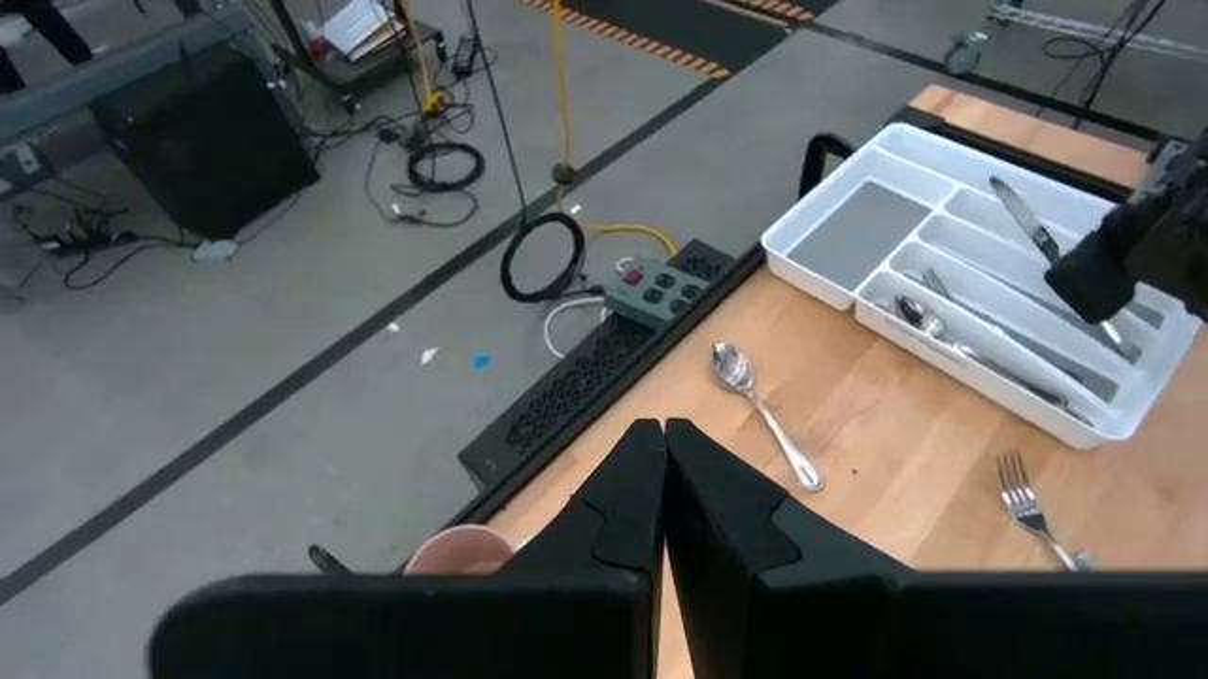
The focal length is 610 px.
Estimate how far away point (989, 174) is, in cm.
73.6
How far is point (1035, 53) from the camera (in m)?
2.36
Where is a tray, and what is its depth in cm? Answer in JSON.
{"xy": [903, 215], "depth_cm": 75.6}
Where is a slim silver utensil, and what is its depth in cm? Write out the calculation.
Pixel: (731, 364)
Endpoints: (717, 344), (810, 491)
Size in the image = √((810 - 717)² + (491 - 344)²) = 174 px
Actual size ≈ 17.2 cm
Depth = focal length · actual size / size in the image = 610 · 17.2 / 174 = 60.3 cm
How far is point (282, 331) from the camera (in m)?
1.92
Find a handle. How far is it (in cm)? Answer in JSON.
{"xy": [803, 468], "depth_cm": 57.7}
